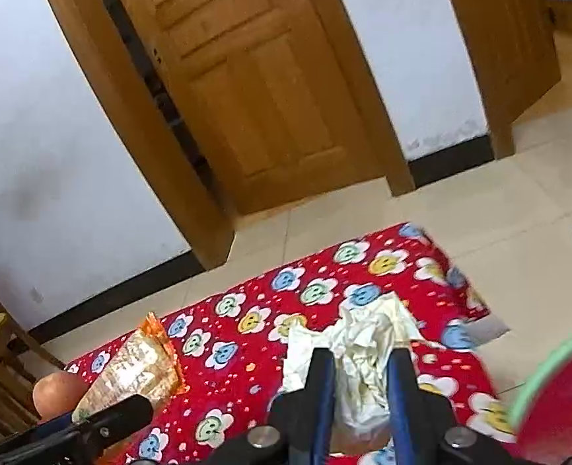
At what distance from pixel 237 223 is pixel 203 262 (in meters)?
0.337

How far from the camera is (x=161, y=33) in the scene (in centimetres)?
163.0

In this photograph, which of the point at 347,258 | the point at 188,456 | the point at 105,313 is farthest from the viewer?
the point at 105,313

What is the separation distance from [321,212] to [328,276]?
1357mm

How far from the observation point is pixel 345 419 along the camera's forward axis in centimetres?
10.6

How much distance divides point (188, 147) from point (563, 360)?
78.74 inches

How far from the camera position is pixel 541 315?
0.824 meters

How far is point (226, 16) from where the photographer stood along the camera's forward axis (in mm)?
1518

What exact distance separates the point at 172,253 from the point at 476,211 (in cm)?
129.4

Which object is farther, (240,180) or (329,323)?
(240,180)

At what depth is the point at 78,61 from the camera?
1.349 m

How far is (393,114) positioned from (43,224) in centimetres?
169.6

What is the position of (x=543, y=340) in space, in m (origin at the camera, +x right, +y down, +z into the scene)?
(0.582, 0.246, 0.766)

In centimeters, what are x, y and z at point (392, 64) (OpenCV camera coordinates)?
(35.5, -59.8, 131.0)

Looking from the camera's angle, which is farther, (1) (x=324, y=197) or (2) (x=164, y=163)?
(1) (x=324, y=197)

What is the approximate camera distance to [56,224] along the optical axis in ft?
5.796

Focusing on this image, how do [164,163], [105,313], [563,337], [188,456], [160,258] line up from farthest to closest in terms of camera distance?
[105,313] → [160,258] → [164,163] → [563,337] → [188,456]

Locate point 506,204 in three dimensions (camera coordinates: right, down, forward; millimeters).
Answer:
(731, -105, 1215)

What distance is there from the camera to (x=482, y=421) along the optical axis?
20.6 centimetres

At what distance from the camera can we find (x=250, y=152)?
1.863 m

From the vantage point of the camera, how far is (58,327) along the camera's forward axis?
214.3cm

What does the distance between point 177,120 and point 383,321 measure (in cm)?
198.6

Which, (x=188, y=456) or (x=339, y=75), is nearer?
(x=188, y=456)
